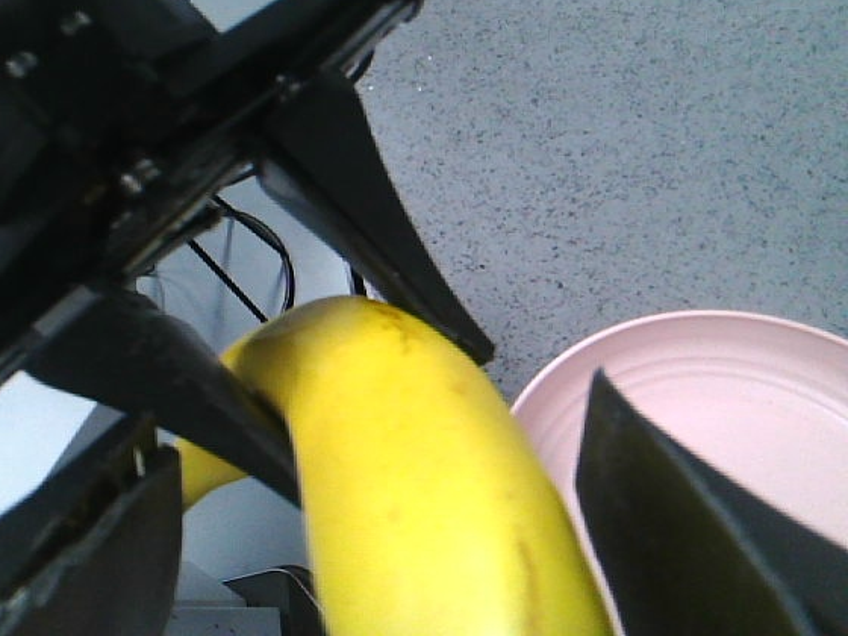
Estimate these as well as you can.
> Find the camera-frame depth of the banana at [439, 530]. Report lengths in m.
0.096 meters
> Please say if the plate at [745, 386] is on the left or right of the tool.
right
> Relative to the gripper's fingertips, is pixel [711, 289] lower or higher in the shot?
higher
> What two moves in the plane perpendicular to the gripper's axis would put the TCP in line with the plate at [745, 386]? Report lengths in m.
0.166 meters to the right, 0.099 meters down
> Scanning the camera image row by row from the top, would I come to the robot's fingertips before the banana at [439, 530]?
yes
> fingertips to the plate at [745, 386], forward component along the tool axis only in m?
0.193 meters
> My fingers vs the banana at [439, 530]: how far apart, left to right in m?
0.008 meters to the right
